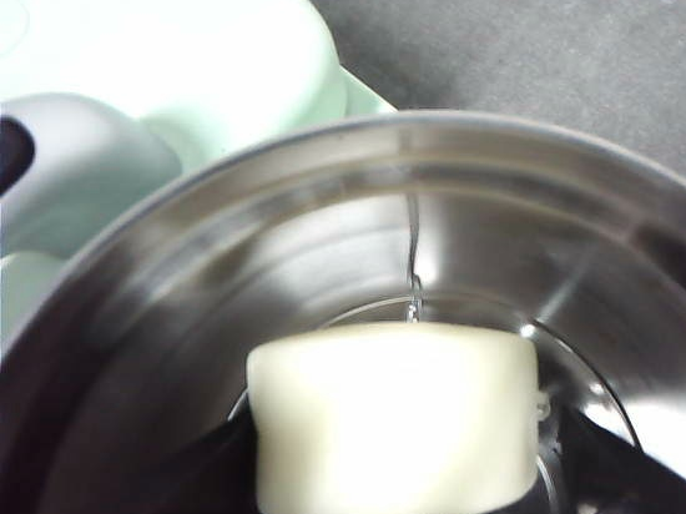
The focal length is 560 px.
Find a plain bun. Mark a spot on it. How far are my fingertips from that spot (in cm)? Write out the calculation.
Where the fingertips would meet: pixel (413, 426), depth: about 12.3 cm
Plain bun: pixel (393, 418), depth: about 9.5 cm
Forward = object depth - fingertip depth = 9.5 - 12.3 = -2.8 cm
Right of the fingertips: about -0.4 cm
Down from the fingertips: about -0.8 cm
Distance = sqrt(forward^2 + right^2 + down^2) = sqrt((-2.8)^2 + (-0.4)^2 + (-0.8)^2) = 2.9 cm
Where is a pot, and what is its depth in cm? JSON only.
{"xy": [499, 206], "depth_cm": 10.4}
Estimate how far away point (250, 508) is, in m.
0.114
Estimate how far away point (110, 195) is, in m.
0.125
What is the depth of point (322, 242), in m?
0.112
